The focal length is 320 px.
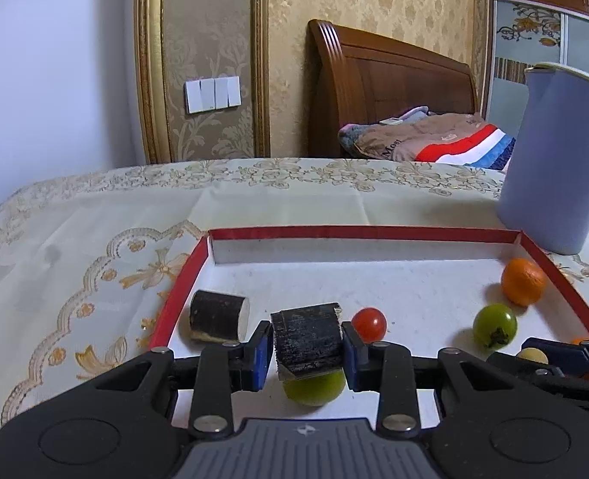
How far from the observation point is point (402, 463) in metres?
0.046

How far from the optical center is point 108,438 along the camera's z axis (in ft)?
0.157

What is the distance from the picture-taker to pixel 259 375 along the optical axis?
100 millimetres

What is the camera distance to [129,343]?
20.3cm

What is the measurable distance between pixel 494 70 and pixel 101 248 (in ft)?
12.718

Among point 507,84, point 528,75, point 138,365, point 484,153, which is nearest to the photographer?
point 138,365

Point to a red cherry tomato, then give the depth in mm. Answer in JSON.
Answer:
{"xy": [369, 325], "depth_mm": 200}

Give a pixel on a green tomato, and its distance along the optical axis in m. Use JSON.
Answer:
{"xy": [315, 387], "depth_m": 0.145}

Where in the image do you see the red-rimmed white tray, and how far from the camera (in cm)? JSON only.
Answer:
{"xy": [365, 232], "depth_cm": 28.2}

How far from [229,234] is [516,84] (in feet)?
12.203

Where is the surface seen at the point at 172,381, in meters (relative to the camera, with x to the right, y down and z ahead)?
(-0.037, 0.042, 0.086)

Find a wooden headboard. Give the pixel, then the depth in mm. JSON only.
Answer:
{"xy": [377, 90], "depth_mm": 1245}

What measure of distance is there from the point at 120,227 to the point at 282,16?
0.951 meters

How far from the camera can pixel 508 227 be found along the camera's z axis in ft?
1.192

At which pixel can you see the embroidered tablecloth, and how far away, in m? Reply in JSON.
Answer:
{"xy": [72, 241], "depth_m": 0.332}

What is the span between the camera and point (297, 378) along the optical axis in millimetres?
128

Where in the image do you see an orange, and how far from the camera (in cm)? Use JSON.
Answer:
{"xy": [522, 282], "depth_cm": 22.0}

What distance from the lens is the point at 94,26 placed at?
57.9 cm

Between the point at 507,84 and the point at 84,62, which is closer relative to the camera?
the point at 84,62

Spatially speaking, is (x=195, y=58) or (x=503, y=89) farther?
(x=503, y=89)

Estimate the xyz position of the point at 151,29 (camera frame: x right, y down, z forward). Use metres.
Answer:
(-0.356, -0.522, 0.616)

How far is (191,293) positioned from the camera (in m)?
0.233

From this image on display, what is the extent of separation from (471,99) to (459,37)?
20.39 inches
